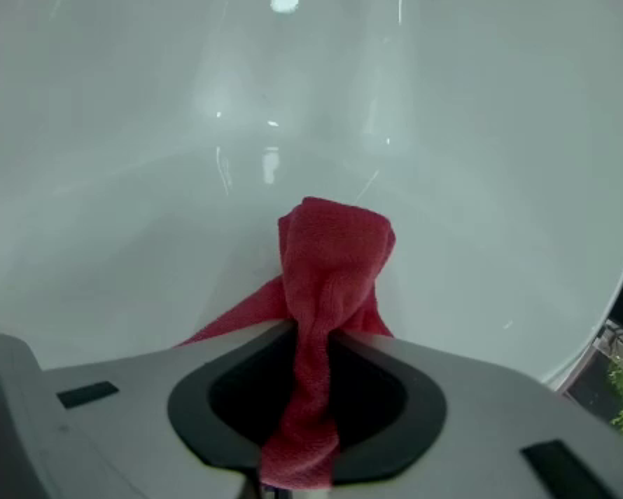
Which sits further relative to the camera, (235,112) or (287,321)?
(235,112)

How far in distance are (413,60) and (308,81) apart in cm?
24.0

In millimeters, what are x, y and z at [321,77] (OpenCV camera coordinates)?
(20, -359, 360)

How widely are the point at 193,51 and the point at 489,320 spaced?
61.4 cm

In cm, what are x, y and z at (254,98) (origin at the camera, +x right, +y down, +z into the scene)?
(-12.3, -31.1, 36.8)

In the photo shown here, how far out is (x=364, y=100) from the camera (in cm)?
38.3

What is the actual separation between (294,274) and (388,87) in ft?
1.558

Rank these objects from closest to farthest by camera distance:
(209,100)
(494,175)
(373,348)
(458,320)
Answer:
1. (373,348)
2. (458,320)
3. (494,175)
4. (209,100)

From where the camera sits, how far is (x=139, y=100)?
0.268m

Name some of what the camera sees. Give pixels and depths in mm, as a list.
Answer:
- red cloth (329, 265): 108 mm

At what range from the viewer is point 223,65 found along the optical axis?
32.3 cm

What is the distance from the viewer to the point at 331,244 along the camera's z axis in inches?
4.32

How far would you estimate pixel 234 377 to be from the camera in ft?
0.229

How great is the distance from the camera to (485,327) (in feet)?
0.485

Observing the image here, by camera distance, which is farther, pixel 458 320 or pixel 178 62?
pixel 178 62

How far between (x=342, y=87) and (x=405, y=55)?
16.5 cm

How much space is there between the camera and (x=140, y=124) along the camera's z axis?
0.290 meters

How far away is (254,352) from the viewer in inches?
3.13
